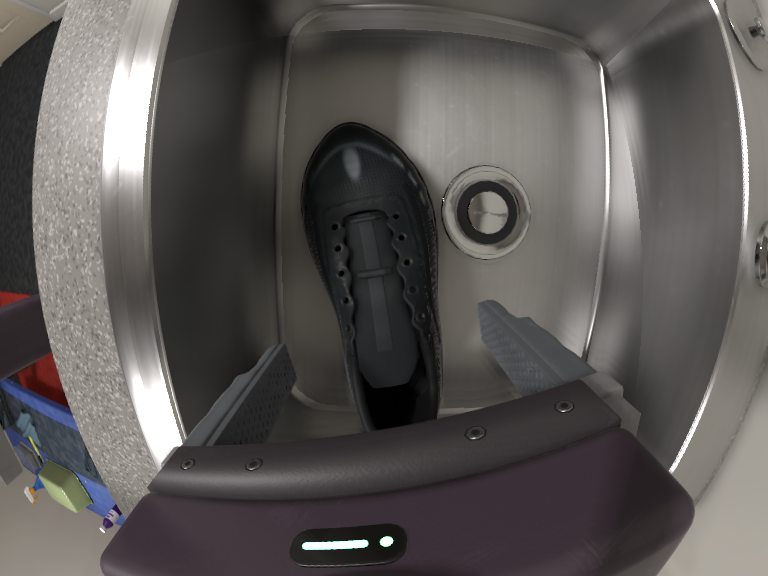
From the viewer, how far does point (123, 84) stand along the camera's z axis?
0.114m

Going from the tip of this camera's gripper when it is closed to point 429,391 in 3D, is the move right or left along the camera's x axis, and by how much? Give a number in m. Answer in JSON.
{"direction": "right", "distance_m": 0.035}

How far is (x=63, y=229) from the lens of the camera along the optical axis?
13.4cm

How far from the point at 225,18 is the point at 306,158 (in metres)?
0.153

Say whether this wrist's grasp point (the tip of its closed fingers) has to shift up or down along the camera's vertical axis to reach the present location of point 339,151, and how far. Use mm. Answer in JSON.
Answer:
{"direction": "up", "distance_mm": 137}

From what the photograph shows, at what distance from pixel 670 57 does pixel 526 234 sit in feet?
0.777

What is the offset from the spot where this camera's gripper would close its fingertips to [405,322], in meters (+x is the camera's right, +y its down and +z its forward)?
(0.015, -0.007, 0.044)

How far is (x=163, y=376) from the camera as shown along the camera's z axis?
0.151 m

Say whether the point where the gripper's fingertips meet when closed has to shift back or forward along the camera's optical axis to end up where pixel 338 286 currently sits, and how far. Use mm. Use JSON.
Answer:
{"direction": "forward", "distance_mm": 54}

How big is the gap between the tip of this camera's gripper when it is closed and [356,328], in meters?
0.051

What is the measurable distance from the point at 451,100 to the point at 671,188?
22.0 cm

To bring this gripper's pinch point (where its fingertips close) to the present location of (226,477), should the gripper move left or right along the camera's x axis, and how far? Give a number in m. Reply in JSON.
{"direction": "left", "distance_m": 0.036}

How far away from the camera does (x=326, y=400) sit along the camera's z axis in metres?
0.344

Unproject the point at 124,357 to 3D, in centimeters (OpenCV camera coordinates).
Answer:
(-15.1, 4.0, 14.7)

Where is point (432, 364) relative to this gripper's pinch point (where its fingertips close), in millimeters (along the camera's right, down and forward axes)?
(37, 26, 59)

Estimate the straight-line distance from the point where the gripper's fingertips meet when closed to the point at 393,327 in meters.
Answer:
0.043

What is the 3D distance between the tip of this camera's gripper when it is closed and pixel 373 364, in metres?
0.037

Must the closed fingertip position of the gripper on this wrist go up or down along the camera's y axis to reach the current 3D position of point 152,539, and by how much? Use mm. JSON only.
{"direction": "down", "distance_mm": 18}

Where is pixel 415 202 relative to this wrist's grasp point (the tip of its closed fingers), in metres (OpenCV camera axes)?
(0.024, -0.097, 0.063)

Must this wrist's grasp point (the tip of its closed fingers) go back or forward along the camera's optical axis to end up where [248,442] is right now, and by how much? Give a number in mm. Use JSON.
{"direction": "back", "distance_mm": 70}
